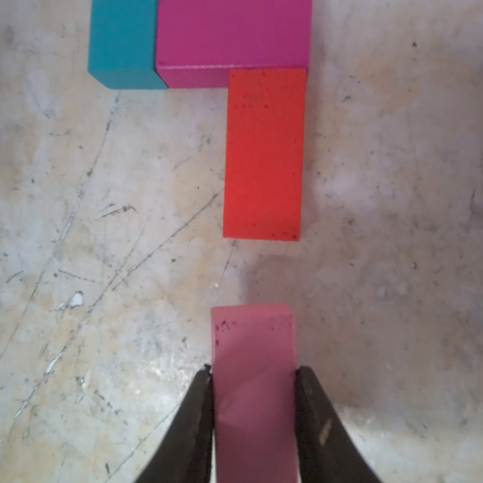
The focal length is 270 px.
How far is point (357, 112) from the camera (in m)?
0.11
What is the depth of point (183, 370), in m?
0.12
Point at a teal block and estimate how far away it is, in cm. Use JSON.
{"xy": [123, 45], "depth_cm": 10.9}
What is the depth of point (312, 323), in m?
0.12
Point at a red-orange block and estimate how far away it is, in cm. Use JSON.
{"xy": [262, 155], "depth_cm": 10.2}
